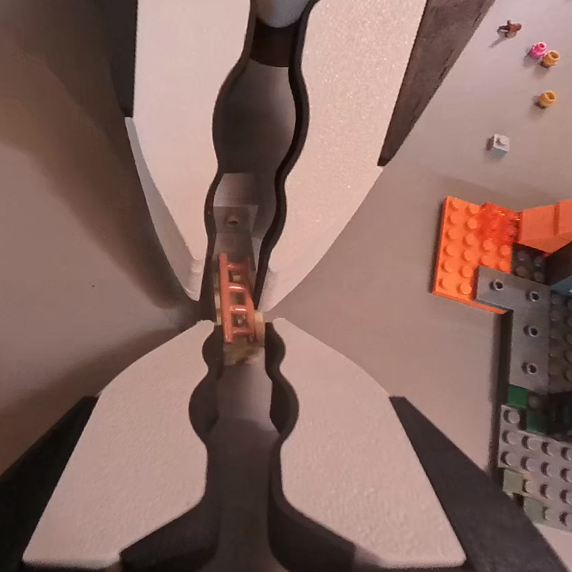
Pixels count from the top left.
depth to the surface at (40, 381) = 13.9 cm
range to the surface at (239, 136) = 20.3 cm
the surface at (544, 46) depth estimate = 26.3 cm
distance from camera to the surface at (506, 217) = 20.8 cm
the surface at (40, 381) / the surface at (560, 54) distance = 31.0 cm
the surface at (560, 54) depth from viewpoint = 27.3 cm
